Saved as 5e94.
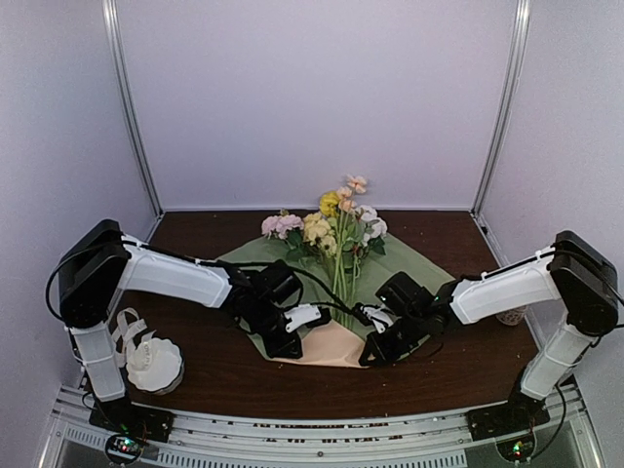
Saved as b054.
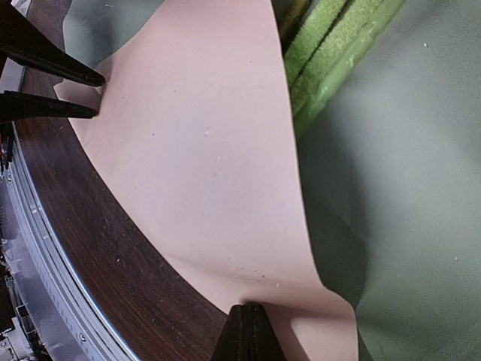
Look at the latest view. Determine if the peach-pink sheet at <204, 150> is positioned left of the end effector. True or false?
True

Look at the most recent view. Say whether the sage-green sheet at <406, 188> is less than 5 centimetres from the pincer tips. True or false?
False

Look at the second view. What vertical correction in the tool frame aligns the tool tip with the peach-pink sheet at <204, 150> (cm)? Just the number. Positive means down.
-5.8

